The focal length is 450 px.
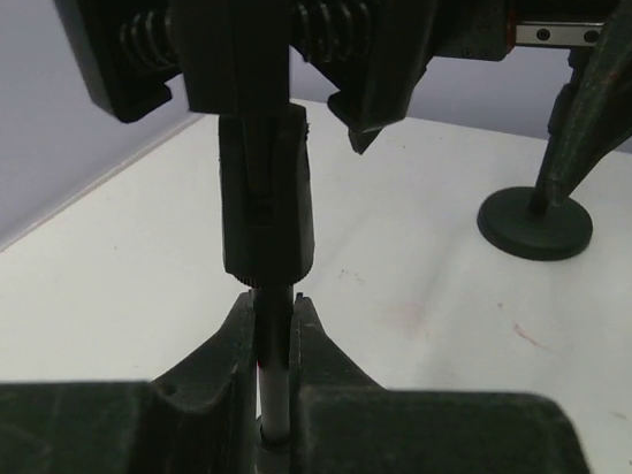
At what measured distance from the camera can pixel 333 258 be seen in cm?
46.6

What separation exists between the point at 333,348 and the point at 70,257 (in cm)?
48.9

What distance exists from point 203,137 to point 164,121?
0.078m

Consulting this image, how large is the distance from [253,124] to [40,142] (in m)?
0.579

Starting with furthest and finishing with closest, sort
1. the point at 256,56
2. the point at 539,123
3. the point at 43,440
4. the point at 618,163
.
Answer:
the point at 539,123, the point at 618,163, the point at 256,56, the point at 43,440

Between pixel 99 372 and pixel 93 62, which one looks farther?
pixel 99 372

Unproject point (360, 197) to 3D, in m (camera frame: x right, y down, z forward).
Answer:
(0.053, -0.047, 0.544)

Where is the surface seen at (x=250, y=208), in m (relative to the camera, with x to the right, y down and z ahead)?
(-0.014, -0.006, 0.097)

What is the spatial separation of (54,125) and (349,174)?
0.381m

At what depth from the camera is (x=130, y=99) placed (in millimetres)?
86

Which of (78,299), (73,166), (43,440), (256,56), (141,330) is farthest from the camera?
(73,166)

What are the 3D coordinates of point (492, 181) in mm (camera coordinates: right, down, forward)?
(210, -66, 549)

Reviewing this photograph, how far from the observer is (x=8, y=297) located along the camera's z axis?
0.455 meters

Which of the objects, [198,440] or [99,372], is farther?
[99,372]

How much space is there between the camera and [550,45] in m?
0.214

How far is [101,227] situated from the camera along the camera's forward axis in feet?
1.766

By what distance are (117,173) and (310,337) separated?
2.010 ft

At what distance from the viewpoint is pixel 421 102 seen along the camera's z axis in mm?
713

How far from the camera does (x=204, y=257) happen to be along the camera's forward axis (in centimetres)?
48.1

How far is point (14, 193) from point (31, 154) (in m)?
0.053

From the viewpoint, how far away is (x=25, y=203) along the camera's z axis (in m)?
0.551

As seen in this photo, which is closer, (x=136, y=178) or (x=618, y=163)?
(x=618, y=163)

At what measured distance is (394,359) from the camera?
1.203 feet
